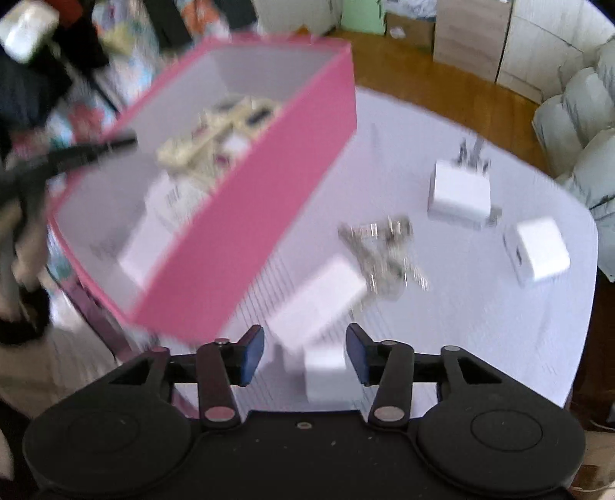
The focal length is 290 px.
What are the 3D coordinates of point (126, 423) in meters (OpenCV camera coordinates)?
(-0.039, 0.034, 0.047)

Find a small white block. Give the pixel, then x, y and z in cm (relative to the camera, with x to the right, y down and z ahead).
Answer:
(327, 371), at (1.8, 8.2, 21.6)

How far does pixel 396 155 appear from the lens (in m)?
0.284

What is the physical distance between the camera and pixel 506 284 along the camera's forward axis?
215 millimetres

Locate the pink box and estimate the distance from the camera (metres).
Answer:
(246, 215), 0.200 metres

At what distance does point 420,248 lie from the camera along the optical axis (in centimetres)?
24.4

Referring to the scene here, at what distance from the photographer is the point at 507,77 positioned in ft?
3.877

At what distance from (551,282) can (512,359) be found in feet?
0.298

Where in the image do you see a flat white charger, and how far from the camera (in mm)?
[319,304], 240 mm

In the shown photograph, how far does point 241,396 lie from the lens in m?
0.222

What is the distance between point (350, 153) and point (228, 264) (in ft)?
0.603

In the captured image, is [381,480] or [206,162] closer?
[381,480]

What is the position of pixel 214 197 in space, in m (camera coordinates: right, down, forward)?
(-0.054, -0.042, 0.163)

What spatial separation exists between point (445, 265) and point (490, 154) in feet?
0.528

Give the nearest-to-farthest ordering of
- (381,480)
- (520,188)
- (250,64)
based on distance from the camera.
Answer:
(381,480) → (520,188) → (250,64)

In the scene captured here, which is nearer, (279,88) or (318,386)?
(318,386)

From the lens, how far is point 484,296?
217 millimetres

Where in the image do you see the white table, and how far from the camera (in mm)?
(481, 327), 208 mm

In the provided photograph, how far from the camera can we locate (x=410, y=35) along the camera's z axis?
1.435 metres

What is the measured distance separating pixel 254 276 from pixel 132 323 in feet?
0.412

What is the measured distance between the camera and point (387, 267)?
0.243m
